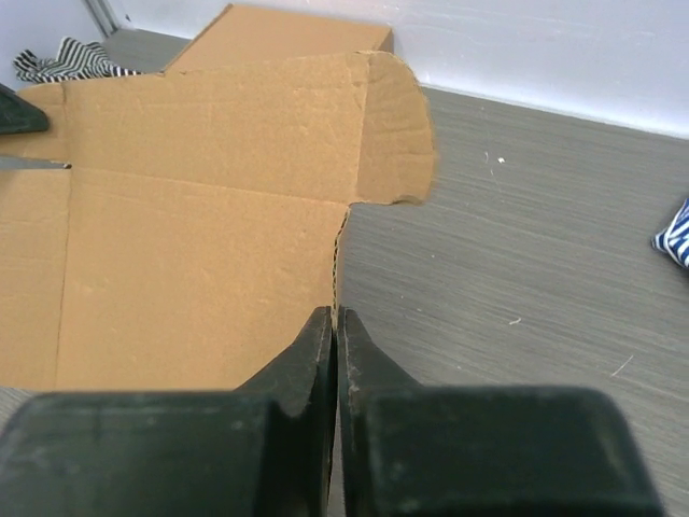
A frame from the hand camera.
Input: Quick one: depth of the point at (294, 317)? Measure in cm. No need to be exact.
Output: 19 cm.
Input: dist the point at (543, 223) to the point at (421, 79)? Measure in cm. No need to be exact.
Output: 30 cm.
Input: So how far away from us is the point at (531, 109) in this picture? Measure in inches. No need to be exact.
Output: 21 in.
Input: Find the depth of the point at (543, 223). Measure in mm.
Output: 447 mm.
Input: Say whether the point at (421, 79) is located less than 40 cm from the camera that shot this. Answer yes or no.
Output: No.
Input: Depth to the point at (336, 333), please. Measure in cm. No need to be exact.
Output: 12 cm.
